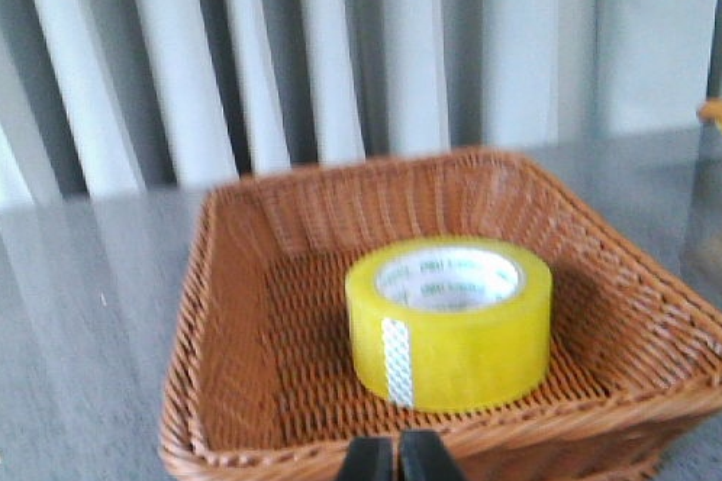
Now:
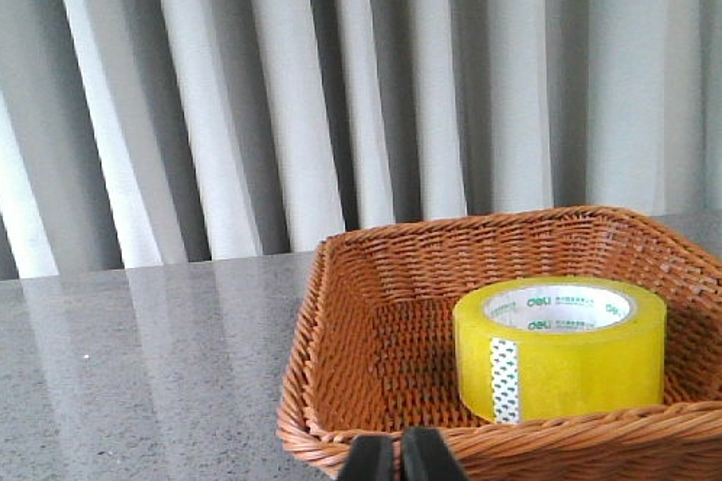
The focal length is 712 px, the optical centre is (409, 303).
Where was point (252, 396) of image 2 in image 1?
[140, 370]
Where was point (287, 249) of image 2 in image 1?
[172, 181]
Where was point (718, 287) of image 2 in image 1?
[601, 249]
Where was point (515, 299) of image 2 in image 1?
[407, 264]
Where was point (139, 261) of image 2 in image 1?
[7, 200]
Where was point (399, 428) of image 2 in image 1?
[294, 409]
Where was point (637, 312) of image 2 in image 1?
[524, 285]
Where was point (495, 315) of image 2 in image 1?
[387, 285]
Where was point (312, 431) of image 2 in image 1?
[197, 450]
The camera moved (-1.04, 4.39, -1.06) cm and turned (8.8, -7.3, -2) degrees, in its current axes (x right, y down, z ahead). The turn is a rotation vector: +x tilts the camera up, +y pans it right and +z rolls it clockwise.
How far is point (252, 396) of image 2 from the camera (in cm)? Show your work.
Same point in image 1: (140, 370)
Lens distortion: small
Corrected for the turn = (140, 370) rotated by (-8.8, 7.3, 2) degrees = (230, 470)
Parallax in y = 470 − 396 = 74 px
Pixels from centre = 470 − 303 = 167 px
Depth = (focal length × move down − pixels from centre × move ahead) / parallax = (712 × 4.39 − 167 × (-1.06)) / 74 = (3125.68 − (-177.02)) / 74 = 3302.7 / 74 = 44.6 cm
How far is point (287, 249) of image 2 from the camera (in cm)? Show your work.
Same point in image 1: (172, 181)
Lens distortion: small
Corrected for the turn = (172, 181) rotated by (-8.8, 7.3, 2) degrees = (274, 288)
Parallax in y = 288 − 249 = 39 px
Pixels from centre = 288 − 303 = -15 px
Depth = (focal length × move down − pixels from centre × move ahead) / parallax = (712 × 4.39 − (-15) × (-1.06)) / 39 = (3125.68 − 15.9) / 39 = 3109.78 / 39 = 79.7 cm
